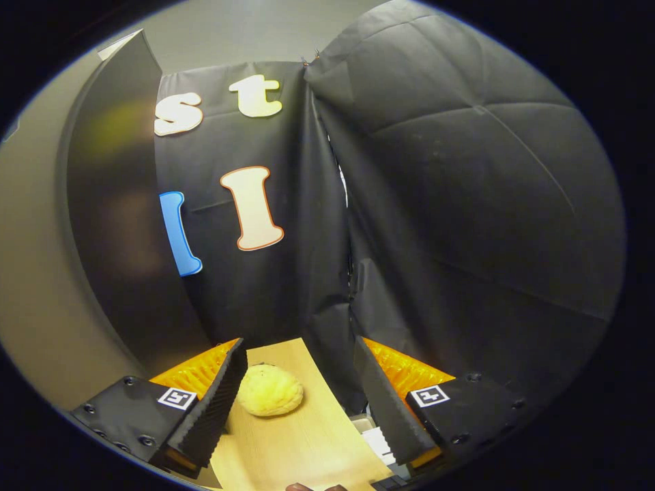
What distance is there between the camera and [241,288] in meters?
0.705

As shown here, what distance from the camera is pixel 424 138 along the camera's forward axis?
38.7 centimetres

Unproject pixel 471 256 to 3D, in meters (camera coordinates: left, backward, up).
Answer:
(-0.303, -0.384, -0.024)

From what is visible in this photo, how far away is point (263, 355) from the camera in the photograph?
64.4cm

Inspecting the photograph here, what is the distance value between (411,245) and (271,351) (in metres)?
0.603

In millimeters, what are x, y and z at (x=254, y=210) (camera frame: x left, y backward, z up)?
(240, -683, 134)

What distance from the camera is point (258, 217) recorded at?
0.694m

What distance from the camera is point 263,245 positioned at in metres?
0.718

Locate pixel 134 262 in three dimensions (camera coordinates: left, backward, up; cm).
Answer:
(29.9, -24.0, -2.8)

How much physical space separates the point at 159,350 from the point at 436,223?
0.607 metres

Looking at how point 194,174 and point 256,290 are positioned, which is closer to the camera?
point 194,174

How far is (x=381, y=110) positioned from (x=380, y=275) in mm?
563

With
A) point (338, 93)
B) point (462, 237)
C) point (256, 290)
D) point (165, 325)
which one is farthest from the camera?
point (256, 290)

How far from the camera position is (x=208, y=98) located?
54.9cm

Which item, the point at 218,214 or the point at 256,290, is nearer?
the point at 218,214

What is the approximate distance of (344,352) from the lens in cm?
83.0

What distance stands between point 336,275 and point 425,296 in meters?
0.334

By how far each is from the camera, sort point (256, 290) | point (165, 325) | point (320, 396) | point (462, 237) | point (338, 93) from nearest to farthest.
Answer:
point (165, 325), point (462, 237), point (320, 396), point (338, 93), point (256, 290)

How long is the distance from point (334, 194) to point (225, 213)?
1.210ft

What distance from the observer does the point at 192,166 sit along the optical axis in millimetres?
571

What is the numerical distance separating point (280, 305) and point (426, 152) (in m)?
0.735

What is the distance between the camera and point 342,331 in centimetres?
81.5

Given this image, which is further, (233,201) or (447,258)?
(233,201)
